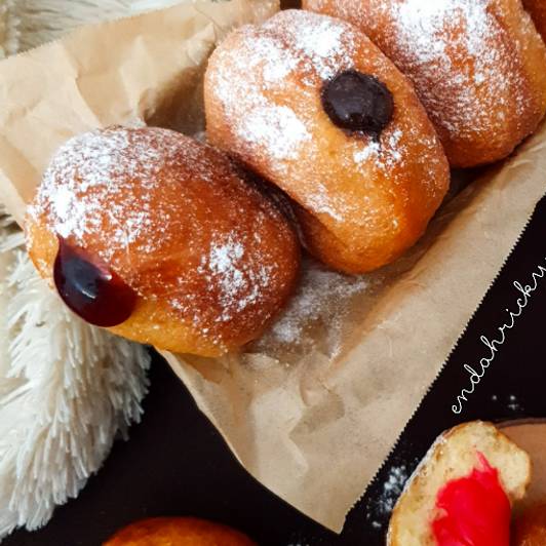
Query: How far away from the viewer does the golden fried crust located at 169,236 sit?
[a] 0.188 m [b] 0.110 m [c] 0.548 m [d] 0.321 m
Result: [d] 0.321 m
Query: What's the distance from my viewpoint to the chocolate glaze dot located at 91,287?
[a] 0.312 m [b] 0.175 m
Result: [a] 0.312 m
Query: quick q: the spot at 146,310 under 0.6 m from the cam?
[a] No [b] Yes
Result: [b] Yes
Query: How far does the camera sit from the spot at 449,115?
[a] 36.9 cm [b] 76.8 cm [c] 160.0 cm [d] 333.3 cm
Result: [a] 36.9 cm
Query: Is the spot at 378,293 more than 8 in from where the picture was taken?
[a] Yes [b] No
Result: [a] Yes
